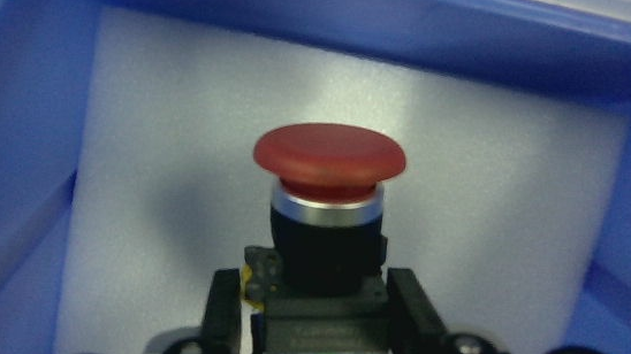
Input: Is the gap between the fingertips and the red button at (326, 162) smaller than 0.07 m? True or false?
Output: True.
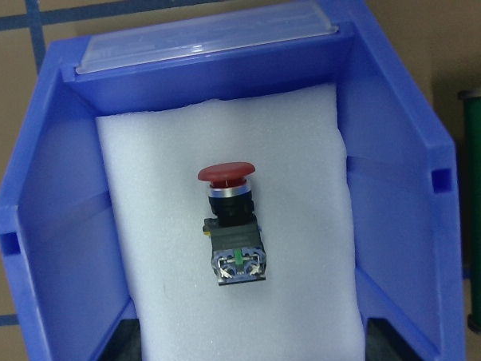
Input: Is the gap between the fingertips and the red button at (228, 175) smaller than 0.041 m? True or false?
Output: False.
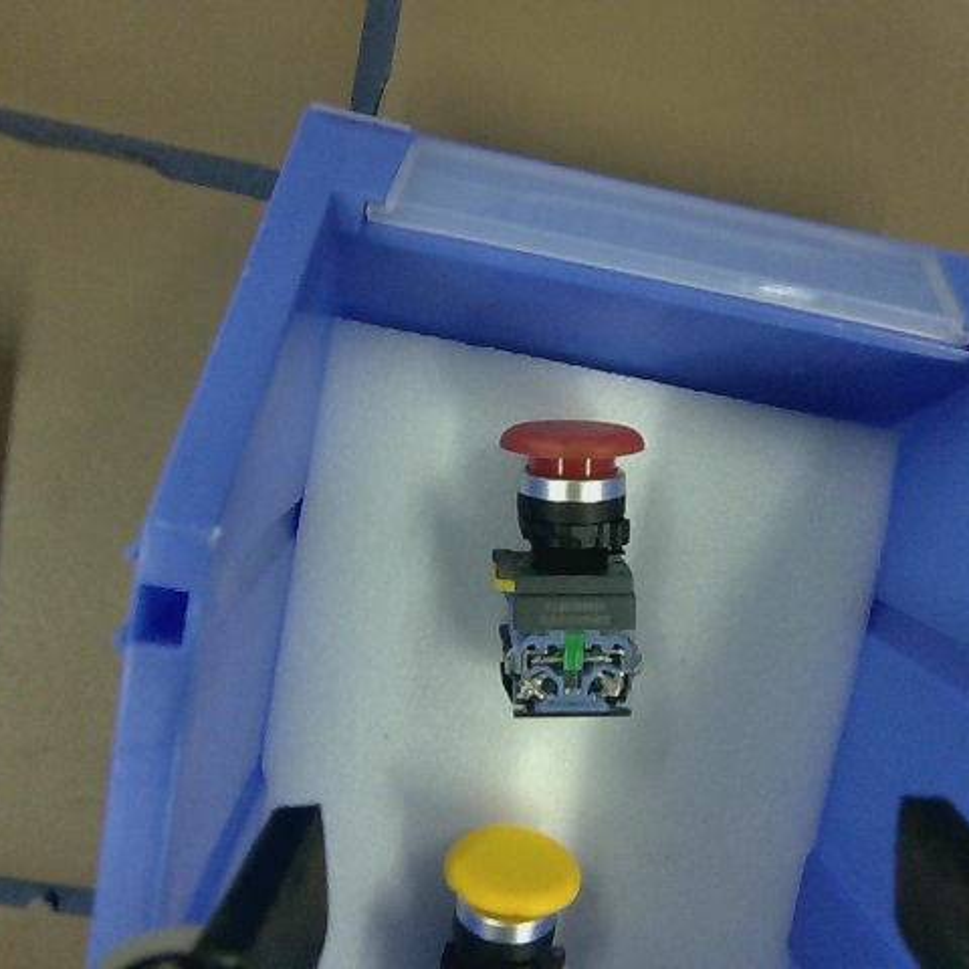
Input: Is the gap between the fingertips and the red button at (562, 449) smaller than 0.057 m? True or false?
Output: False.
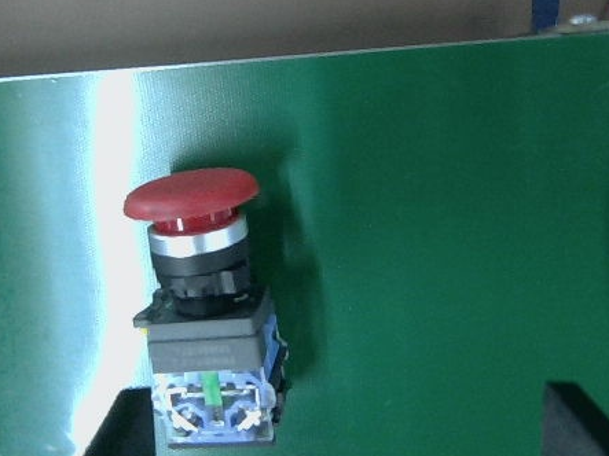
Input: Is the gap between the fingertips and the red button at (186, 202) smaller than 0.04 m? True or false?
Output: False.
